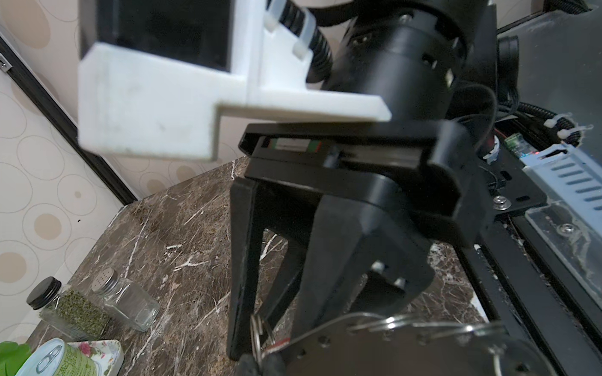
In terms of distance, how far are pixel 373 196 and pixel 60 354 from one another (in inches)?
16.08

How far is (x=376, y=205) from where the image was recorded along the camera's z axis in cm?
9.0

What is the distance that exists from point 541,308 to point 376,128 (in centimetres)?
22.8

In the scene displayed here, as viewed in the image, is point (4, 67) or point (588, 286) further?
point (4, 67)

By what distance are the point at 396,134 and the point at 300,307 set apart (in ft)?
0.20

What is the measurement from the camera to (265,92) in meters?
0.07

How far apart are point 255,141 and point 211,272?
30.9cm

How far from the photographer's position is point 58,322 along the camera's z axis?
345 mm

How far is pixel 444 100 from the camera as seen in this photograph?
0.433 feet

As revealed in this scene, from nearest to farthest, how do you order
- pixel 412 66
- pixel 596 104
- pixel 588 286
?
pixel 412 66 < pixel 588 286 < pixel 596 104

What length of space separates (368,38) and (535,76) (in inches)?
17.17

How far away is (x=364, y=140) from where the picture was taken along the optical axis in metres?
0.10

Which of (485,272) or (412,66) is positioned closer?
(412,66)

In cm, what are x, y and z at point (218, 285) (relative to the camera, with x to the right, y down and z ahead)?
(-11.5, 12.6, 37.4)

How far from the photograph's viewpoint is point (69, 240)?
24.19 inches

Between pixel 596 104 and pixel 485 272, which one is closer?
pixel 485 272

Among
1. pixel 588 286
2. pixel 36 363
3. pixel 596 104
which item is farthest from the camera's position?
pixel 596 104

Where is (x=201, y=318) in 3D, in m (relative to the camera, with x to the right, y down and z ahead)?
(-0.128, 0.155, 0.341)

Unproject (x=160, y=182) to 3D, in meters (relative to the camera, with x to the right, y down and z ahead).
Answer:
(-0.409, -0.014, 0.780)

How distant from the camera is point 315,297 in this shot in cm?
9.5

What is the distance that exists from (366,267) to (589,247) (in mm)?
258

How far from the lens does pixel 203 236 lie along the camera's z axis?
475mm

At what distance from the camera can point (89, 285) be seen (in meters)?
0.50
